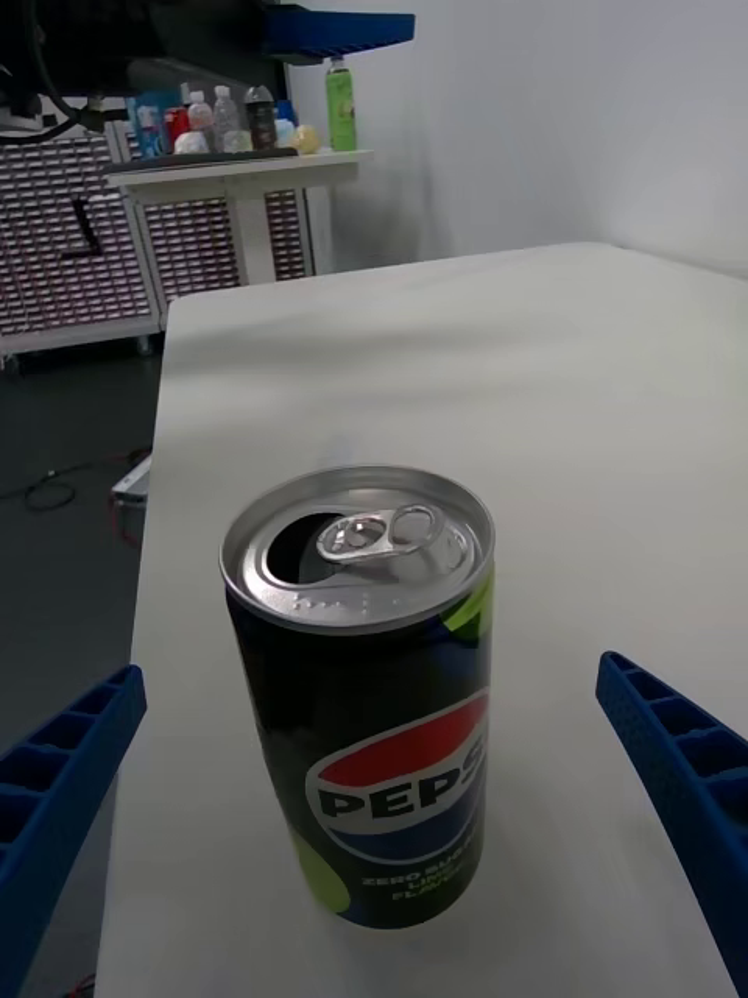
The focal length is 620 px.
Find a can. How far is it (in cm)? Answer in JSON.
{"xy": [365, 635], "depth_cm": 9.6}
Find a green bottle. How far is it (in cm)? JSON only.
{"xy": [342, 109], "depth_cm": 142.6}
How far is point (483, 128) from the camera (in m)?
1.141
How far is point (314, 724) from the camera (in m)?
0.109
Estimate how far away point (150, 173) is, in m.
1.279
